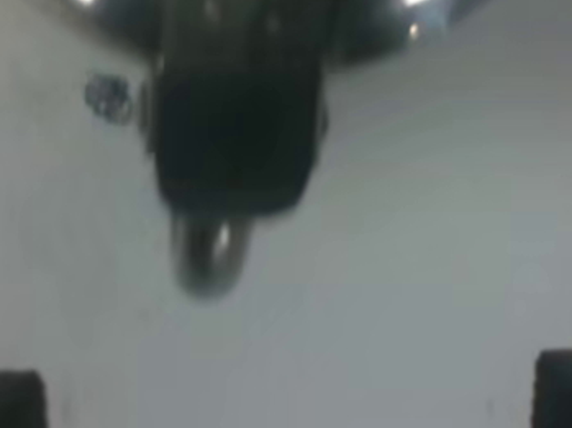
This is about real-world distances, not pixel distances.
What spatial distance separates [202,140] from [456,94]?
110 millimetres

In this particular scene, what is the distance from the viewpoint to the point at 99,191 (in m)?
0.20

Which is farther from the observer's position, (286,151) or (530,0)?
(530,0)

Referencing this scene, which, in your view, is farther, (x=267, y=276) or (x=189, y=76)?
(x=267, y=276)

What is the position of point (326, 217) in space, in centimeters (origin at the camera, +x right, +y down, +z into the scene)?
(0.8, 0.1, 20.4)

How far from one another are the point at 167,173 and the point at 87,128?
95 mm

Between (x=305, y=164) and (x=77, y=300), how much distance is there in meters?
0.11

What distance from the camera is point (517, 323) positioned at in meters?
0.22

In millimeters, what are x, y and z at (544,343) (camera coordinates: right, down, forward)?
(56, 28, 219)

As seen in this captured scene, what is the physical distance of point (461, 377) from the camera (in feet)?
0.72

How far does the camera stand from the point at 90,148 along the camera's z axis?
7.58 inches

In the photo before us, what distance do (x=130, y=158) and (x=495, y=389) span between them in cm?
9.4

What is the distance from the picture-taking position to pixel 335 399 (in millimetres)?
216

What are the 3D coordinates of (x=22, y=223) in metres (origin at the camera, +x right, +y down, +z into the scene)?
(-0.052, 0.002, 0.195)

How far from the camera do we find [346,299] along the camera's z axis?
20.9cm

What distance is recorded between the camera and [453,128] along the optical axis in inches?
7.96

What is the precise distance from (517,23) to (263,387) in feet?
0.30

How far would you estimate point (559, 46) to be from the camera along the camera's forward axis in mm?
200

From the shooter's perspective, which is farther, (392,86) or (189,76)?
(392,86)

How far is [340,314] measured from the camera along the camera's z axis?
0.21 m

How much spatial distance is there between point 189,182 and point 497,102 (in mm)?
116
